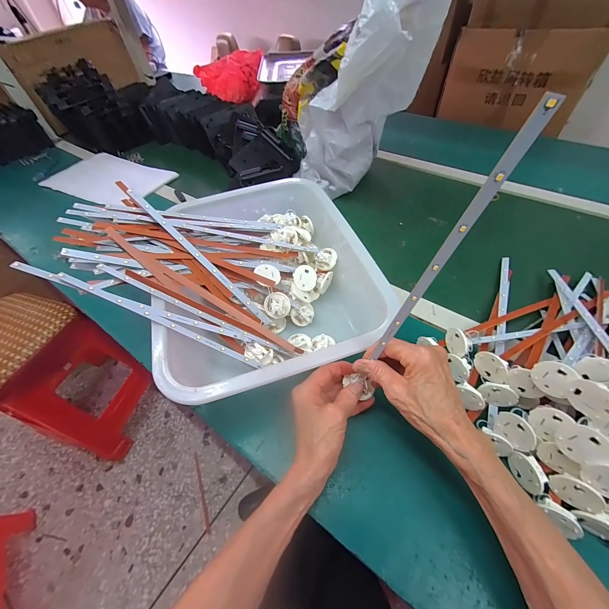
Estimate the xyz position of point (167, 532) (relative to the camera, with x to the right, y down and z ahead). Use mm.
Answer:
(-440, 732, 881)

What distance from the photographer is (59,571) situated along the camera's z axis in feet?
2.799

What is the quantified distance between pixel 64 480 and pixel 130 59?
164.4 cm

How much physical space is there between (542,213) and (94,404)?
1.649 meters

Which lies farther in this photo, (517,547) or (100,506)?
(100,506)

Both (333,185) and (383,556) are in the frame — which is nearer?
(383,556)

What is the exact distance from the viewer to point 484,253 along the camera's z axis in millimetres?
520

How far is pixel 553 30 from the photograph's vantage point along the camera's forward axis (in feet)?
3.967

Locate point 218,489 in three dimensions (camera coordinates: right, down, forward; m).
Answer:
(-0.295, 0.637, 0.946)

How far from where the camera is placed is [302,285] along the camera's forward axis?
41.6 centimetres

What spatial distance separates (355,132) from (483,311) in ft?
1.336

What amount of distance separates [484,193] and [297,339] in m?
0.287

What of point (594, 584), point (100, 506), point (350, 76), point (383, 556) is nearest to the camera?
point (594, 584)

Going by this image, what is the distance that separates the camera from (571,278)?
0.460 meters

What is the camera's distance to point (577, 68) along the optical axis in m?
1.258

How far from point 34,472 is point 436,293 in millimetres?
1499

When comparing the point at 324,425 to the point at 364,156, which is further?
the point at 364,156

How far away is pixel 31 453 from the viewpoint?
1.056 meters

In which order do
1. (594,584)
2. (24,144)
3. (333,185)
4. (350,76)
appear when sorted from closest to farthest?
1. (594,584)
2. (350,76)
3. (333,185)
4. (24,144)

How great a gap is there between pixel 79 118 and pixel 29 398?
792mm

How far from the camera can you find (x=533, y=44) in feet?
4.146

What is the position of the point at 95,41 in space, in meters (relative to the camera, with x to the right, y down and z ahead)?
(-0.763, -0.960, 1.001)

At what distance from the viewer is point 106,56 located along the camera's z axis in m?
1.043
